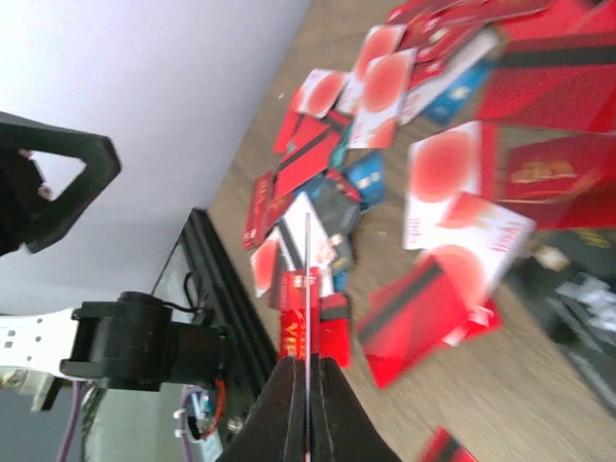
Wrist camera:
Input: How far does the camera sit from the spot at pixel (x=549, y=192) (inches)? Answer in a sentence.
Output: The depth of the spot at pixel (x=549, y=192) is 8.7 inches.
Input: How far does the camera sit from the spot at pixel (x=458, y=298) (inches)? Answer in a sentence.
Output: The depth of the spot at pixel (x=458, y=298) is 9.7 inches.
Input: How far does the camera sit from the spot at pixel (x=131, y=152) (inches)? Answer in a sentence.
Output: The depth of the spot at pixel (x=131, y=152) is 23.4 inches.
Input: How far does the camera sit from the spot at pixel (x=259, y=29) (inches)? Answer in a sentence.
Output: The depth of the spot at pixel (x=259, y=29) is 23.2 inches.
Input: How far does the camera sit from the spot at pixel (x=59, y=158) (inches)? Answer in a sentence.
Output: The depth of the spot at pixel (x=59, y=158) is 21.8 inches.
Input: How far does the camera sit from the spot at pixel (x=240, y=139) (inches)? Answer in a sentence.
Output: The depth of the spot at pixel (x=240, y=139) is 25.9 inches.
